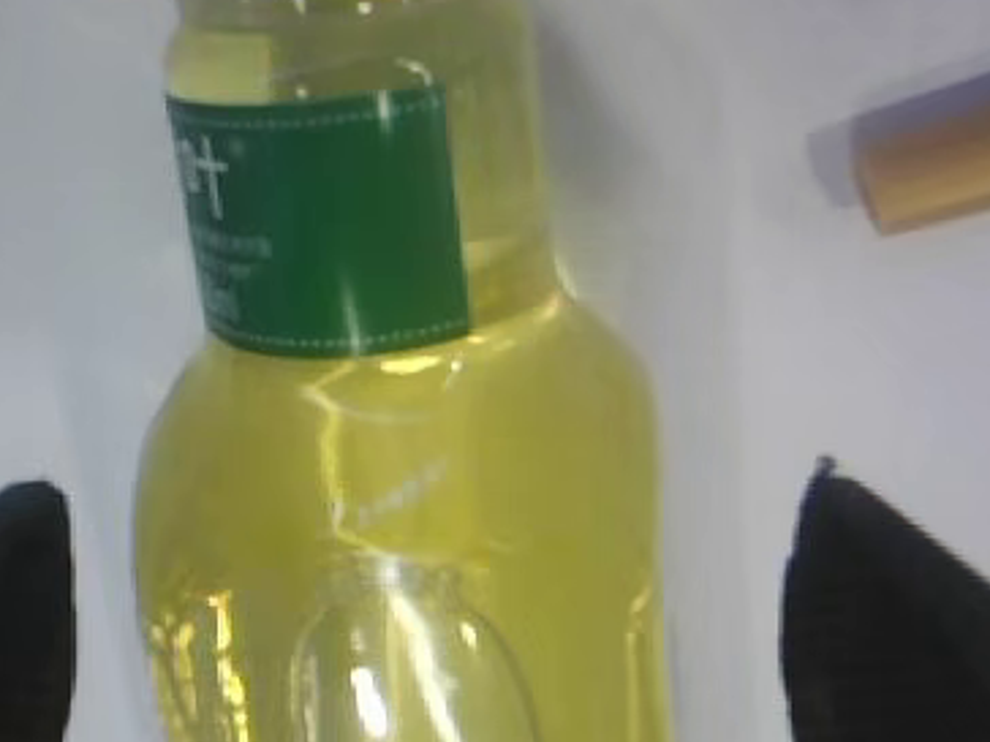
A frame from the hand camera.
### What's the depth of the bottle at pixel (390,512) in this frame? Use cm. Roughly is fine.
13 centimetres.

